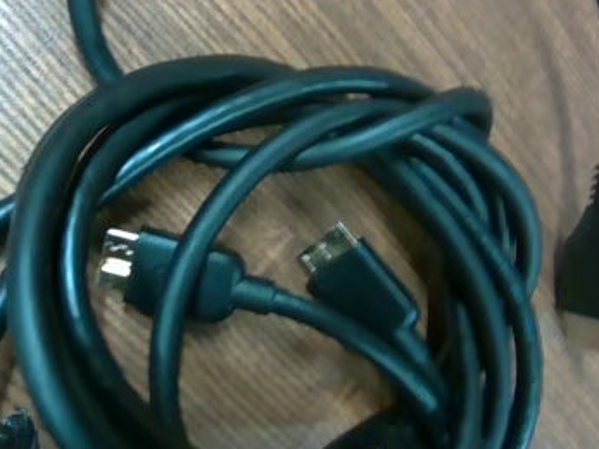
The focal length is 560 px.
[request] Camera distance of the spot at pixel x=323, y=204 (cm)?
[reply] 13.6cm
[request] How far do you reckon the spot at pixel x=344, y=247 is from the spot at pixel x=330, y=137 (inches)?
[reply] 1.1in
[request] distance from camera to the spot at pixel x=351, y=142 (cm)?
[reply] 11.0cm
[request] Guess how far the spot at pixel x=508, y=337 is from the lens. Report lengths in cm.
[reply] 13.7cm
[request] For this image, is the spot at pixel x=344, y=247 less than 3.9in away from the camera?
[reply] nope
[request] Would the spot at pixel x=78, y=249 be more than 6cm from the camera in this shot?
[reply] yep
